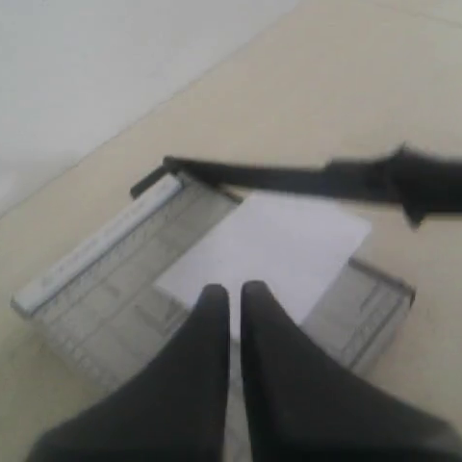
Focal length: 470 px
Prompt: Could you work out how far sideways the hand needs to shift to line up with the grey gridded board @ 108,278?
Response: Probably 9.4cm left.

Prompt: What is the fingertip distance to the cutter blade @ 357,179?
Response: Around 16.8cm to the cutter blade @ 357,179.

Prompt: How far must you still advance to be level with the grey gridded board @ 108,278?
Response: Approx. 21.5cm.

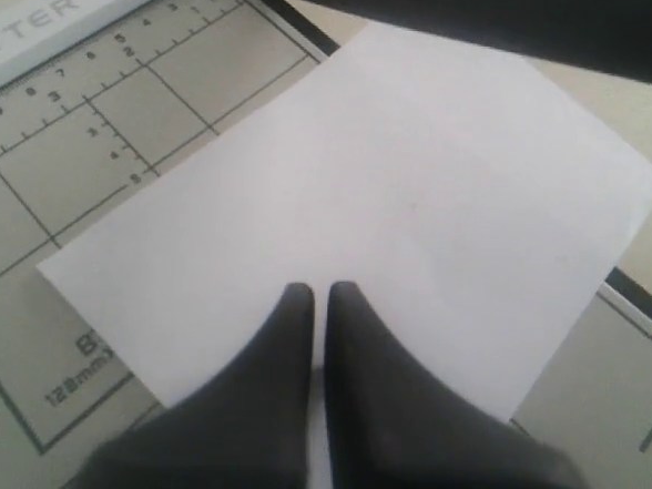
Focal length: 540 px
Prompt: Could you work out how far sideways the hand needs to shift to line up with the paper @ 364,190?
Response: Probably 0.9cm right.

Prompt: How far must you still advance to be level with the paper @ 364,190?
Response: Approx. 4.5cm.

